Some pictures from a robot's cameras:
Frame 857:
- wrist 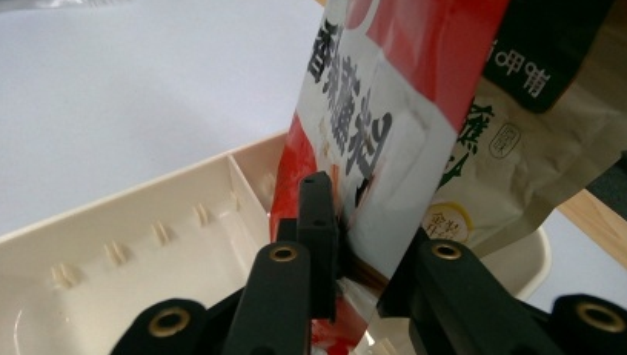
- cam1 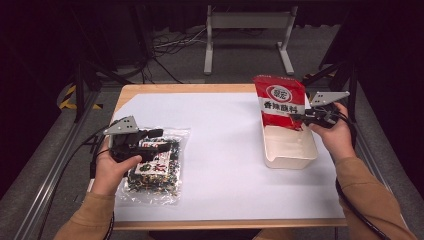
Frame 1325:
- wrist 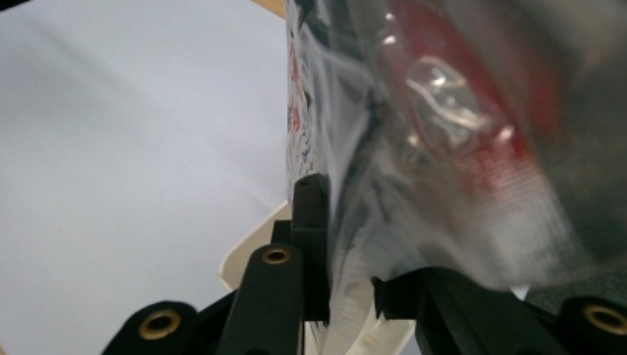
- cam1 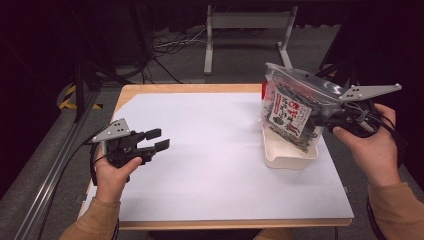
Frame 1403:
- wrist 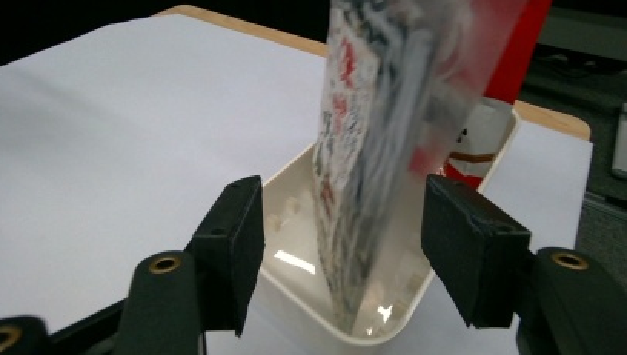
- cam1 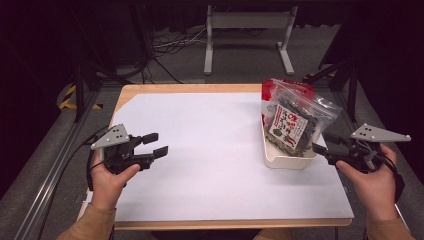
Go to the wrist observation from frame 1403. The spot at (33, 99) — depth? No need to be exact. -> around 45 centimeters
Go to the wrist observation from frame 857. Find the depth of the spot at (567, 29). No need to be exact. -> around 10 centimeters
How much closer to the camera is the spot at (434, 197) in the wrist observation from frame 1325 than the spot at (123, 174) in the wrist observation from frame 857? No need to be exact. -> 16 centimeters
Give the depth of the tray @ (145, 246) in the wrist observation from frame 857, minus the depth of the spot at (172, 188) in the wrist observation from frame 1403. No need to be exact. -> -14 centimeters
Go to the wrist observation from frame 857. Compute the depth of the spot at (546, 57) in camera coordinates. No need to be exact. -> around 11 centimeters
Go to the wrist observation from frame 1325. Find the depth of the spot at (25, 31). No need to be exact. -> around 47 centimeters
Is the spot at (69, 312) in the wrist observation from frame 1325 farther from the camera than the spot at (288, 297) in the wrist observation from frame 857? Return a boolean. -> true
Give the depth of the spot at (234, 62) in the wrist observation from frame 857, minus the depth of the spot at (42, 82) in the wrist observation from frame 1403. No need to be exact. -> -17 centimeters
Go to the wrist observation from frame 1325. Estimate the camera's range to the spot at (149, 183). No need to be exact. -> around 37 centimeters
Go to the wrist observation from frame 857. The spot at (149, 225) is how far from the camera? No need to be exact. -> around 19 centimeters
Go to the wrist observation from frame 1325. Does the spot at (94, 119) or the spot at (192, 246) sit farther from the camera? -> the spot at (94, 119)
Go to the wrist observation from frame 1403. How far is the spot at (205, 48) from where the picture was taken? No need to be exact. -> around 55 centimeters
